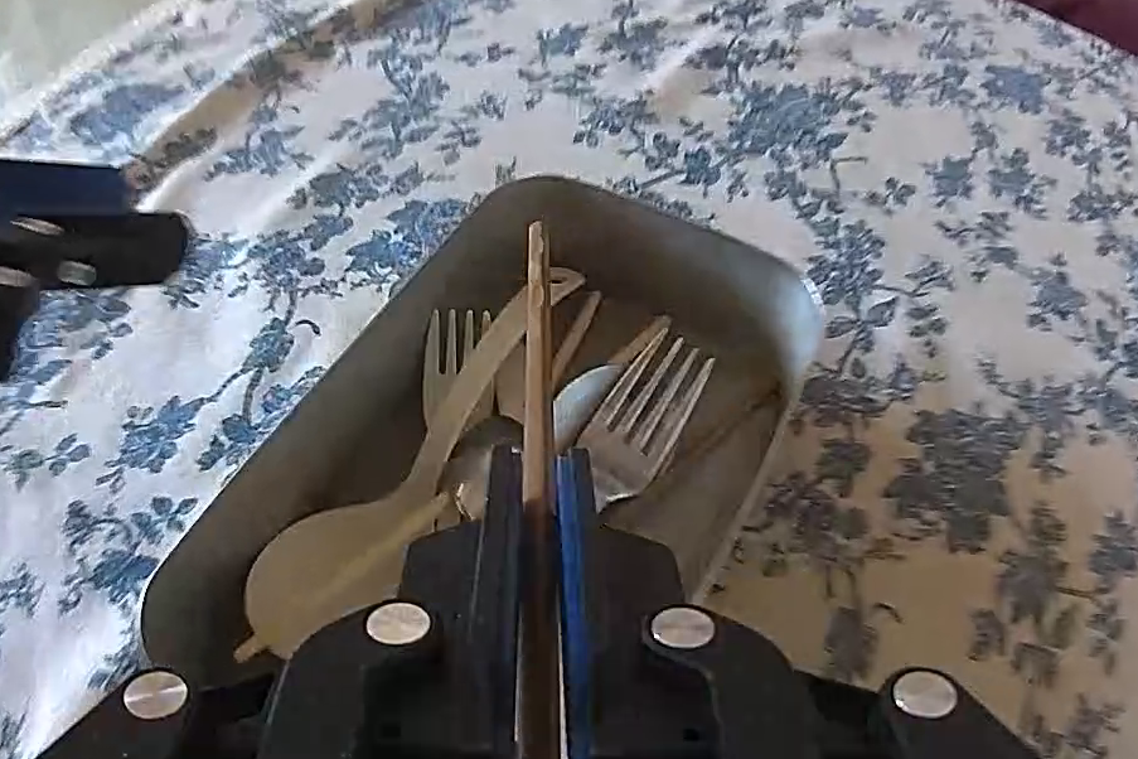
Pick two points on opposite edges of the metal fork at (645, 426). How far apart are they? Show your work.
True size ≈ 2.8 cm
Endpoints: (605, 399), (675, 446)
Size in pixels = √((675 - 605)² + (446 - 399)²) = 84 px
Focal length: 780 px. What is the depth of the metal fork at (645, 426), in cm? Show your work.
Distance from the camera = focal length · true size / size in pixels = 780 · 2.8 / 84 = 26.0 cm
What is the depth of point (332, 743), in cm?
6.0
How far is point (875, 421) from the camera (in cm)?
26.8
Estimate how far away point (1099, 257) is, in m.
0.326
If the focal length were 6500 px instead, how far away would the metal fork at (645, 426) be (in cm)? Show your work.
Distance from the camera = focal length · true size / size in pixels = 6500 · 2.8 / 84 = 216.7 cm
